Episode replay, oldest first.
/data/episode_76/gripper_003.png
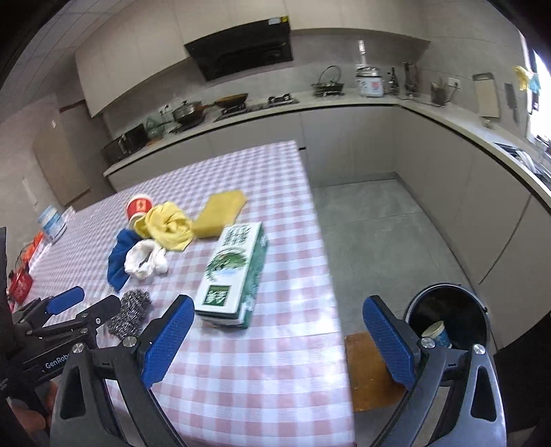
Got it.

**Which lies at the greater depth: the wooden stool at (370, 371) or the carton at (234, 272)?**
The wooden stool.

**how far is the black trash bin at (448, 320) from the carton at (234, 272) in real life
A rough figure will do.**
About 56 cm.

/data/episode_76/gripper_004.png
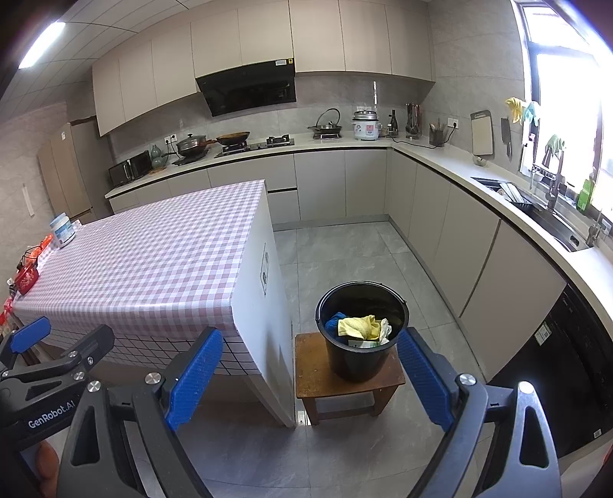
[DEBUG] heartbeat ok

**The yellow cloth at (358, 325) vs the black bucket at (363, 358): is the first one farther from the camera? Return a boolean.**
True

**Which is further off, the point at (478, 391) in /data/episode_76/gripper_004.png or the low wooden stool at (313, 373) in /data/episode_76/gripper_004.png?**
The low wooden stool at (313, 373) in /data/episode_76/gripper_004.png.

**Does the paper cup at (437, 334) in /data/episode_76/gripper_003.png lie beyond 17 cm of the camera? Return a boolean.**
True

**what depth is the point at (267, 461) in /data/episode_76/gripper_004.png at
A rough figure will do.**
About 76 cm.

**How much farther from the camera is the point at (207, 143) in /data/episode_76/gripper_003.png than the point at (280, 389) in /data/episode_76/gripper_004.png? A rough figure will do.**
85 cm.

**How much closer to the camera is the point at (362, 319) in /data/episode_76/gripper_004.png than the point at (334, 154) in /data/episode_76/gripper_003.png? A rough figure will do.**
103 cm.

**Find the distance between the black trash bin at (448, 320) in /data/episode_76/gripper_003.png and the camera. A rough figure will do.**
About 39 cm.

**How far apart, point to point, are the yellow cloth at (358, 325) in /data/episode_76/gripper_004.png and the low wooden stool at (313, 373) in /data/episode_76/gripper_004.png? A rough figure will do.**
About 24 cm.

